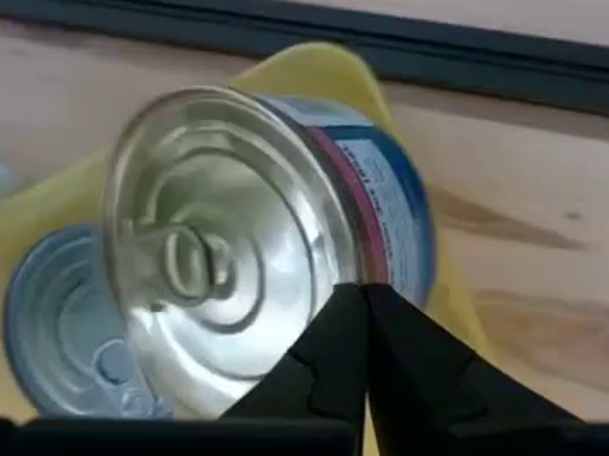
Prompt: Tell me how far it is between the blue label seen at (400, 213) and the tray seen at (335, 72). I need it in cm. Format: JSON
Response: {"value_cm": 6.0}

Prompt: The blue label seen at (400, 213) — depth in cm? Format: JSON
Response: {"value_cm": 12.9}

Prompt: How far is the tray seen at (335, 72) from me, looking through this camera in cm? Format: JSON
Response: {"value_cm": 16.7}

